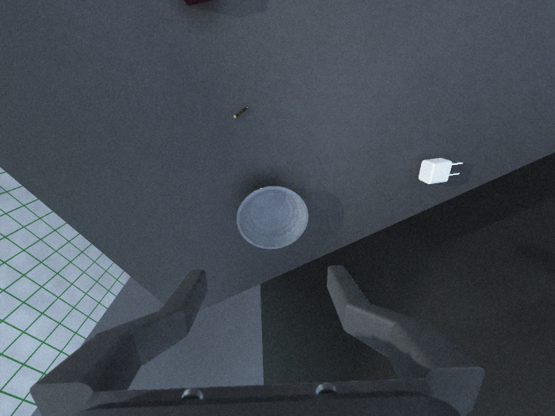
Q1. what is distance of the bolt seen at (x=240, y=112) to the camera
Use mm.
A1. It's about 201 millimetres away.

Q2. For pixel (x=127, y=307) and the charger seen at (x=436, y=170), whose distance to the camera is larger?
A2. Pixel (x=127, y=307) is the farther one.

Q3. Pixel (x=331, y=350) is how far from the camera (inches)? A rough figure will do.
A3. About 18 inches.

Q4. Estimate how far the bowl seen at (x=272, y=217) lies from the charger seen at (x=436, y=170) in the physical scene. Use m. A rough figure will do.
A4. My estimate is 0.19 metres.

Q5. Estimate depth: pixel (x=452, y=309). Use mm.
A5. 427 millimetres or so.

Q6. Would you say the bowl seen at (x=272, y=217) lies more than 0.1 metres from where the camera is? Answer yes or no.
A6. yes

